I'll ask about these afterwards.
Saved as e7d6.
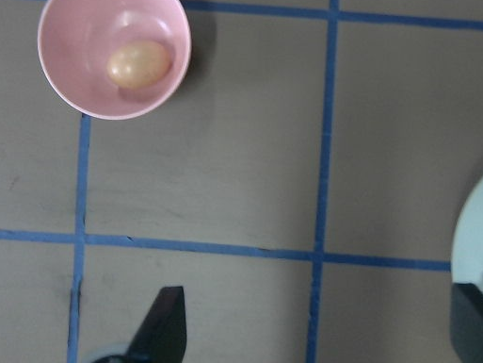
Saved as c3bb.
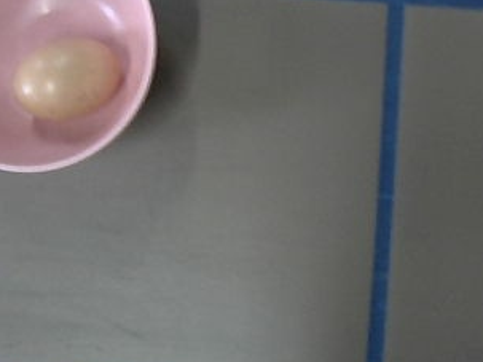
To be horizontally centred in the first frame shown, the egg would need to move right.
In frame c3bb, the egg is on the left.
